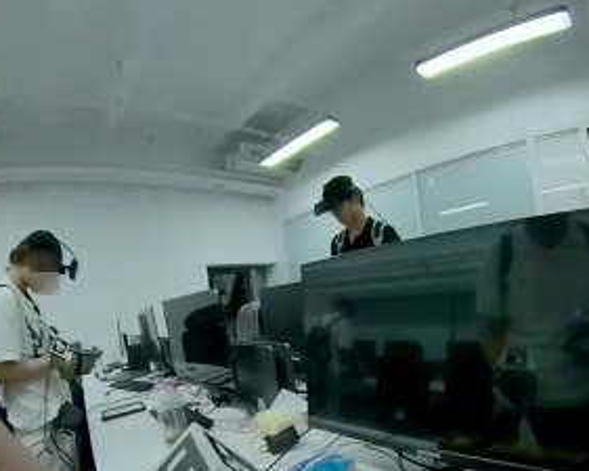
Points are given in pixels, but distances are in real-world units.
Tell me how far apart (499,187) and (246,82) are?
276.3 cm

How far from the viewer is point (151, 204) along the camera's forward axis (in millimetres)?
4191

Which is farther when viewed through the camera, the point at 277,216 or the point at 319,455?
the point at 277,216

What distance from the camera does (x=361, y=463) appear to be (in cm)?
56.3

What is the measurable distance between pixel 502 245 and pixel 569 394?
220 mm

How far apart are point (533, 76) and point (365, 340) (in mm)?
3078

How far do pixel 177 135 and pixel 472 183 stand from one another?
353.2 centimetres

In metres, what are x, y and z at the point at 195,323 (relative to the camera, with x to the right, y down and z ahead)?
(-0.390, 0.322, 1.209)

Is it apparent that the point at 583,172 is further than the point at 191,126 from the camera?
No

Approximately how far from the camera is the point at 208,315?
112.9 centimetres

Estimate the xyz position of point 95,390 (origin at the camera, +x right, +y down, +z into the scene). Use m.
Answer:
(-1.325, 0.882, 1.787)

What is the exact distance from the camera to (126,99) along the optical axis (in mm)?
3169

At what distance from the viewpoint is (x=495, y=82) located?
257.7cm

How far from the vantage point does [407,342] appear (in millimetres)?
463

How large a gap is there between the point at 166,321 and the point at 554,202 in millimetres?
2851

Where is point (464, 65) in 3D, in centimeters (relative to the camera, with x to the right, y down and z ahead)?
(153.0, -176.4, 282.3)

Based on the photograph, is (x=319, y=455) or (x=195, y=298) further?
(x=195, y=298)

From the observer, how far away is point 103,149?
3.78 meters

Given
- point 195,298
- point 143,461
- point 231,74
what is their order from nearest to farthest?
point 143,461, point 195,298, point 231,74

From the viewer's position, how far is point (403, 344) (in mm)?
468

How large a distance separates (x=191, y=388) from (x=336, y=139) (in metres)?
3.42

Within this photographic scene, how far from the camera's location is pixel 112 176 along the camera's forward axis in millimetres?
3773

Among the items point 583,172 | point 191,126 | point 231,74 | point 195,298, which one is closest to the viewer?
point 195,298
